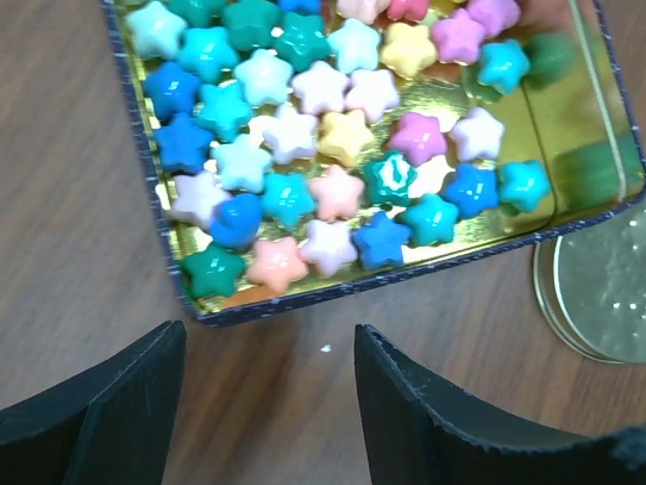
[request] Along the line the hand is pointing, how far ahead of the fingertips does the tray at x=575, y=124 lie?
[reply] 9.7 centimeters
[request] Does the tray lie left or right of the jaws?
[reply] Right
